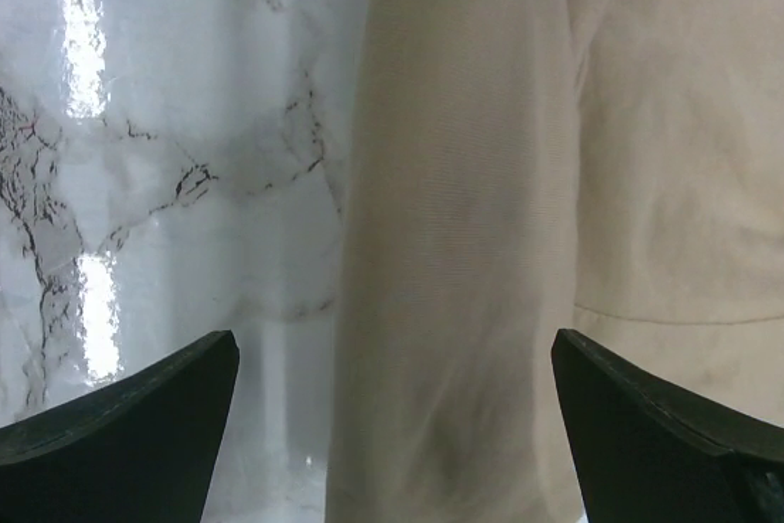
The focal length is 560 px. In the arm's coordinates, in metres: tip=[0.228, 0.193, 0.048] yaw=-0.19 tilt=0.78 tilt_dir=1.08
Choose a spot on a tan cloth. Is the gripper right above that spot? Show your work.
Tan cloth: at (648, 90)
Going straight down, the gripper lands at: (365, 317)
Offset right in the image ≈ 0.101 m
Offset up in the image ≈ 0.075 m
Image right, in the arm's axes = (cos(yaw), sin(yaw)) = (cos(-0.19), sin(-0.19)) = (0.982, -0.189)
Image up, in the arm's axes = (-sin(yaw), cos(yaw)) = (0.189, 0.982)
Move = offset right × image right + offset up × image up = 0.101 × (0.982, -0.189) + 0.075 × (0.189, 0.982) = (0.113, 0.055) m
Goal = tip + move = (0.228, 0.193) + (0.113, 0.055) = (0.341, 0.248) m
Distance to move = √(0.113² + 0.055²) = 0.126 m
Lined up (within 0.02 m)? 0.126 ≥ 0.02, so no
